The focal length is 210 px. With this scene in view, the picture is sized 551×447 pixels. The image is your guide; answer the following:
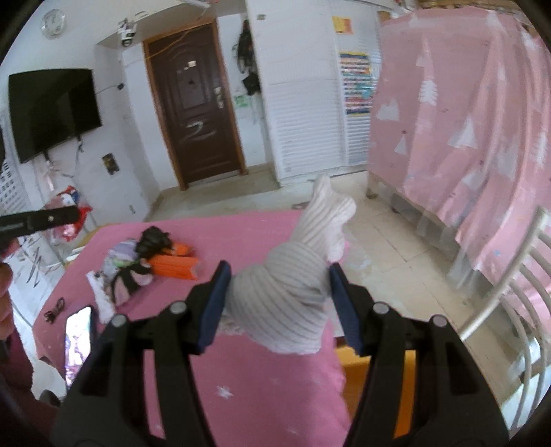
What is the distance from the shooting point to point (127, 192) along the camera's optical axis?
1.62 m

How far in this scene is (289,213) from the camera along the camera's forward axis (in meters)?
0.37

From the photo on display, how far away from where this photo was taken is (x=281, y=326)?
88 millimetres

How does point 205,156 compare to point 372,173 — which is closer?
point 372,173

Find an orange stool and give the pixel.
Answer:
[351, 358]

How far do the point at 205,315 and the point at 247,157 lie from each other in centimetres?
258.5

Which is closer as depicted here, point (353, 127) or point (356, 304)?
point (356, 304)

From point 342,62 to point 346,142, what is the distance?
837mm

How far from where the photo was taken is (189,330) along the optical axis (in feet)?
0.21

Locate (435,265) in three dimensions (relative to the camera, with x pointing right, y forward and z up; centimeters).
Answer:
(94.3, 100.6, -29.3)

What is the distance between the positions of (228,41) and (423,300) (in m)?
2.79

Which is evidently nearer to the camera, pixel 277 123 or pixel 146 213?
pixel 277 123

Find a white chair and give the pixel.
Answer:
[510, 303]

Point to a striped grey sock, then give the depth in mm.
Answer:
(293, 285), 97 mm

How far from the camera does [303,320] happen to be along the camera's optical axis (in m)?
0.09

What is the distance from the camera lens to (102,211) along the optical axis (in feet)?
3.93

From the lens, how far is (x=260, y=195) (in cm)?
205.1

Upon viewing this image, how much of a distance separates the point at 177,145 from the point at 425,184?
2.50 meters

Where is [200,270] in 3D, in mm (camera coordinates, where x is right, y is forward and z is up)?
(-113, 284, -76)

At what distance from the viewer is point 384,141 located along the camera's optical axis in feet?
4.26
